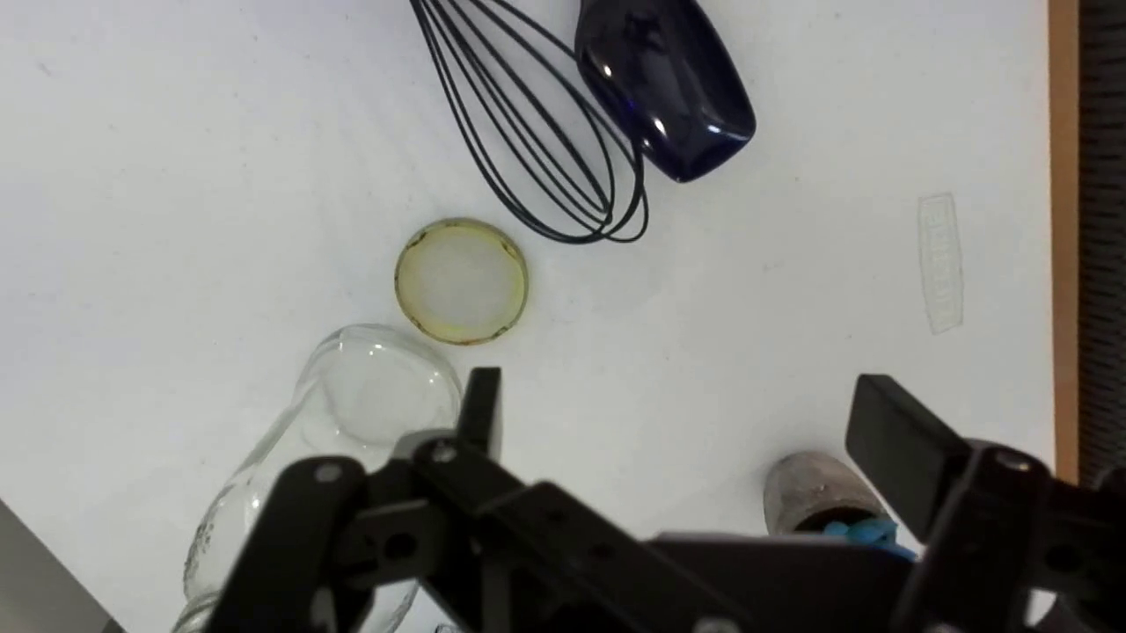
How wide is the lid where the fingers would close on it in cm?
6.7 cm.
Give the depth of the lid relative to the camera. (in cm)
33.1 cm.
